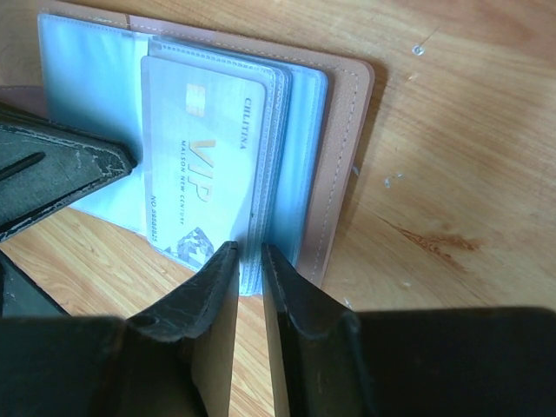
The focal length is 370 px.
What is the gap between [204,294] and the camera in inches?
3.54

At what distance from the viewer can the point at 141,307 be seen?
0.719 feet

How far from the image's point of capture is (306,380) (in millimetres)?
56

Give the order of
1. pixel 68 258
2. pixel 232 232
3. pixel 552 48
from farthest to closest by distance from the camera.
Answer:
1. pixel 68 258
2. pixel 232 232
3. pixel 552 48

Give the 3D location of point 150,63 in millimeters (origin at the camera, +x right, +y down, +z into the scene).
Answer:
(-47, -53, 134)

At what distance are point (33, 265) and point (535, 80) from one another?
0.313 meters

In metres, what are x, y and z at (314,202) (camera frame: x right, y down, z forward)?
(0.013, -0.002, 0.137)

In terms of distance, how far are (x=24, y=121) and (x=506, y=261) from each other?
18.1 centimetres

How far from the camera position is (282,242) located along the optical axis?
143mm

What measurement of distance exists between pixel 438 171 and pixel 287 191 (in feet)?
0.162

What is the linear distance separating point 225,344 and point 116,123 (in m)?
0.111

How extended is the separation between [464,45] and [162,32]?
0.106m

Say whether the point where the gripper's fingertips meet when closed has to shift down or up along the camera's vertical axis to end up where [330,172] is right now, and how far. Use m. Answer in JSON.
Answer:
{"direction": "up", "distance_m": 0.030}

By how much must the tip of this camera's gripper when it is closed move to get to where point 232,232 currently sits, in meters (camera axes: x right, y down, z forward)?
(-0.003, -0.008, -0.003)

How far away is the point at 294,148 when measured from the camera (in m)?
0.127

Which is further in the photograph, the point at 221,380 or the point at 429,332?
the point at 221,380

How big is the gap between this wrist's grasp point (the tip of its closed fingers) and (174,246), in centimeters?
3.4

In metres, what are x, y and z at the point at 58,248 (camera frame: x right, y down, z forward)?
(-0.149, 0.027, 0.243)

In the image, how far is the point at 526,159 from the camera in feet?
0.342

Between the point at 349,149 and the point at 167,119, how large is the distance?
69mm

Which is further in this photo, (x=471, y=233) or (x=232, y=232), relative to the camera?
(x=232, y=232)

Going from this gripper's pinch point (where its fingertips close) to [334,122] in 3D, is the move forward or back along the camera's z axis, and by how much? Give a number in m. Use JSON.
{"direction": "back", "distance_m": 0.025}

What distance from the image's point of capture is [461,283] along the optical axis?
124 mm

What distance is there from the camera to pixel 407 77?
0.363 feet

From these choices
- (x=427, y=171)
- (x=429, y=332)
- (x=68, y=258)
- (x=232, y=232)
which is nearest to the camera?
(x=429, y=332)

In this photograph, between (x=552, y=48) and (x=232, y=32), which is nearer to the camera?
(x=552, y=48)

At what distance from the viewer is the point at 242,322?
0.594 ft
